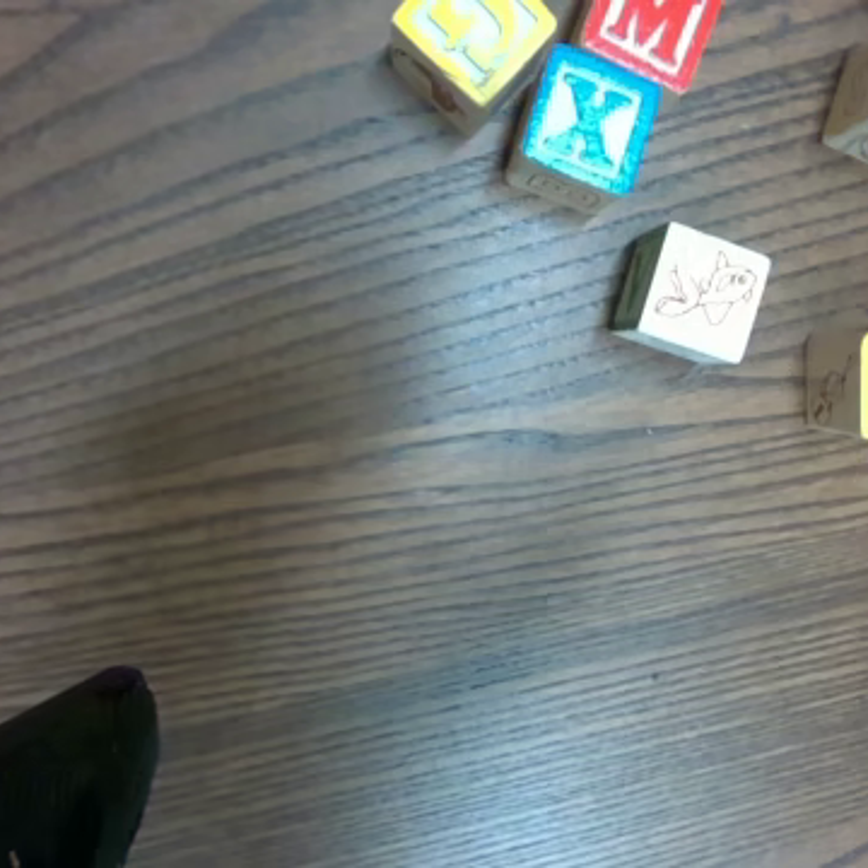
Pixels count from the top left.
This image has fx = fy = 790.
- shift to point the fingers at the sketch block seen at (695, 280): 4 cm right; 2 cm up
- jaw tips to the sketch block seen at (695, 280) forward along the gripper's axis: 13 cm
